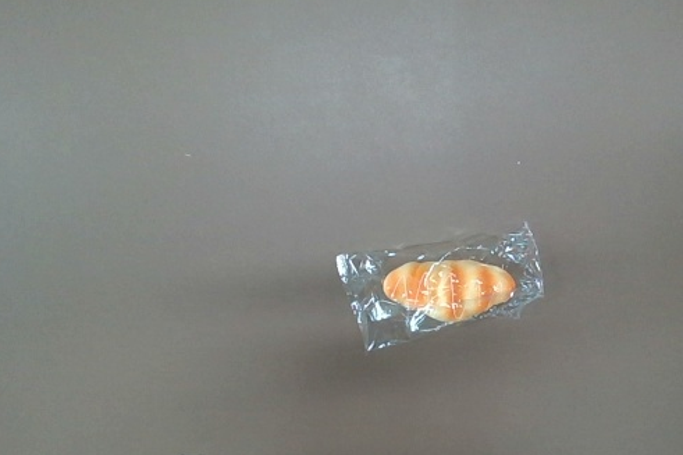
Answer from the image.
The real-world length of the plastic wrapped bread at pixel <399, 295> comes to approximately 0.21 m.
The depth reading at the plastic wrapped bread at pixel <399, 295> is 0.58 m.
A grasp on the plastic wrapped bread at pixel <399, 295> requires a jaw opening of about 0.09 m.
